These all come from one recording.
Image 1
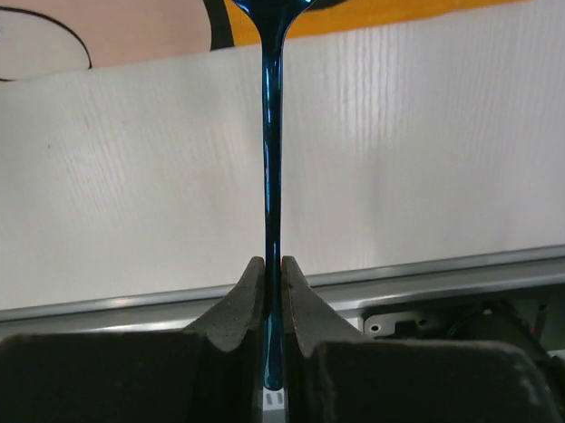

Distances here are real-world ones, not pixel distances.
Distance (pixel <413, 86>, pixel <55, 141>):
9.0 inches
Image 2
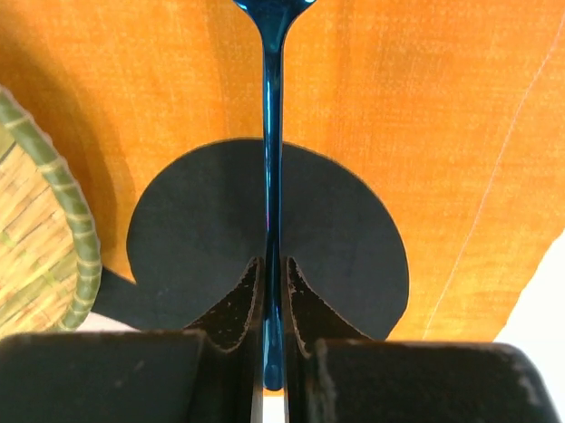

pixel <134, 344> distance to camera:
1.3 inches
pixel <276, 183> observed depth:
5.0 inches
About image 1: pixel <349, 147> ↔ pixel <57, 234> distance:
8.5 inches
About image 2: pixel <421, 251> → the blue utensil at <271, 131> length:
3.8 inches
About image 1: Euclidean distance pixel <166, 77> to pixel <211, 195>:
3.1 inches
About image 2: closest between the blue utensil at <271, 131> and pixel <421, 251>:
the blue utensil at <271, 131>
